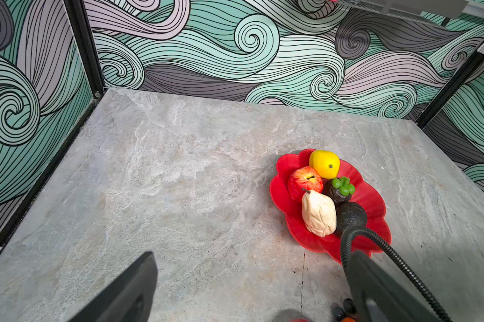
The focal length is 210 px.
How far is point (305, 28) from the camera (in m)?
0.635
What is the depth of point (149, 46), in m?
0.610
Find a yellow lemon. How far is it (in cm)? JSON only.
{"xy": [323, 159], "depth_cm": 47.1}
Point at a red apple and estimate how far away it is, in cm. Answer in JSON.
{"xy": [304, 178], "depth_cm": 44.9}
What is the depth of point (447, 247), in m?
0.481
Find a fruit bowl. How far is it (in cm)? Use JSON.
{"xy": [366, 196], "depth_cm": 49.1}
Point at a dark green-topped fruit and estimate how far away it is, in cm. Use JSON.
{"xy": [338, 190], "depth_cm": 46.3}
